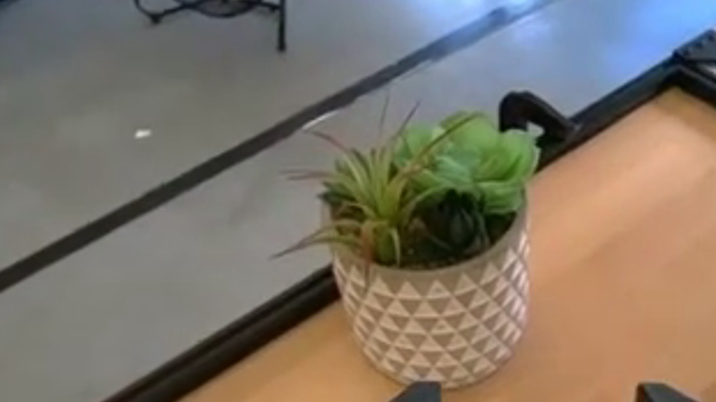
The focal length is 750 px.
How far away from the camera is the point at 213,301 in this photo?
70.97 inches

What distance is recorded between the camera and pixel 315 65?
2.486 m

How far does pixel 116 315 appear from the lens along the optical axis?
1819 millimetres

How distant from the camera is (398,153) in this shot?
456 millimetres

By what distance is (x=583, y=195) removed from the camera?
632mm

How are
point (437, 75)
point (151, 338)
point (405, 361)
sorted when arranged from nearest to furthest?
point (405, 361)
point (151, 338)
point (437, 75)

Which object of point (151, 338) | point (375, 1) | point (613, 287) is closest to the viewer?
point (613, 287)

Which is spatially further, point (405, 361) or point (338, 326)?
point (338, 326)

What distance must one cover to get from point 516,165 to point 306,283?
0.678 ft

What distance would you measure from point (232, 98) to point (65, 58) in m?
0.663

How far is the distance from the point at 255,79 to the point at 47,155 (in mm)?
642

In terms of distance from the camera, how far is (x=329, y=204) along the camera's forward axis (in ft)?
1.526

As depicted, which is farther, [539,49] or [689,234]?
[539,49]

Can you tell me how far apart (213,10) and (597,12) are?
130.3 cm

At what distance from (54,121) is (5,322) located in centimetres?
79.3

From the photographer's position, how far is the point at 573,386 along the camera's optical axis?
0.496 metres

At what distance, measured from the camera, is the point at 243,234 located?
6.425ft

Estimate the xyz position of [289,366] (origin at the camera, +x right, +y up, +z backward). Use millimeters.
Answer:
(-48, -121, -547)

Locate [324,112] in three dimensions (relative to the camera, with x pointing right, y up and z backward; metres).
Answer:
(-0.089, 0.258, -2.302)

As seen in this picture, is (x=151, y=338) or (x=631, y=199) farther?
(x=151, y=338)

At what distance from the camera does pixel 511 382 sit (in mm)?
506

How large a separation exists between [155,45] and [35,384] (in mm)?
1349

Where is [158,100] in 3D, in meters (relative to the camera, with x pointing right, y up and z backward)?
(-0.599, 0.299, -2.452)
